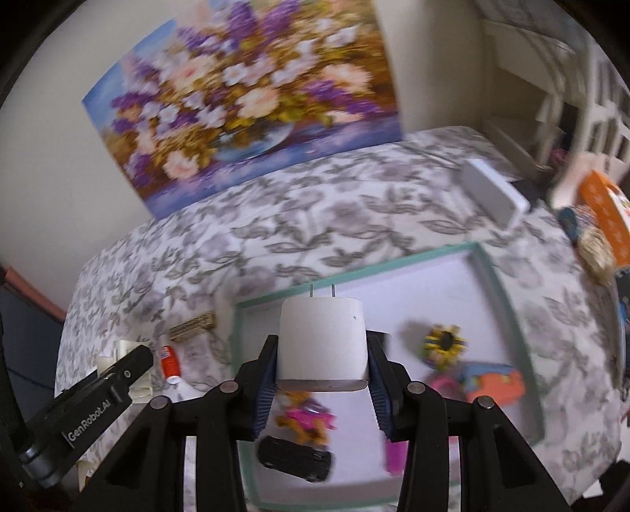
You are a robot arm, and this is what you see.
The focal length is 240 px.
the surface at [508, 186] depth estimate = 23.6 cm.
the surface at [384, 258] compared to the surface at [310, 477], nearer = The surface at [310, 477].
the surface at [425, 193] depth value = 32.1 cm.
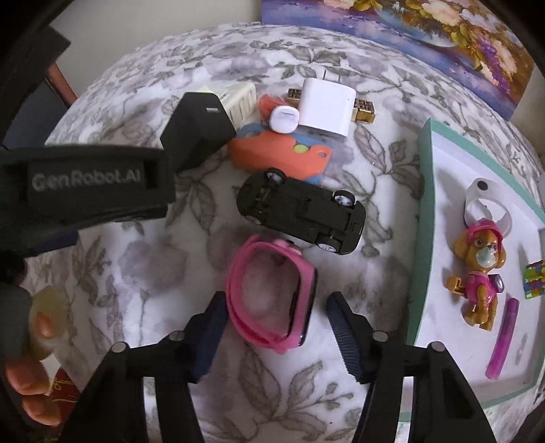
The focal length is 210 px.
the surface at [125, 127] depth estimate = 18.3 cm.
the surface at [282, 89] compared to the surface at [334, 118], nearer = The surface at [334, 118].
the surface at [273, 194] depth value = 11.9 cm.
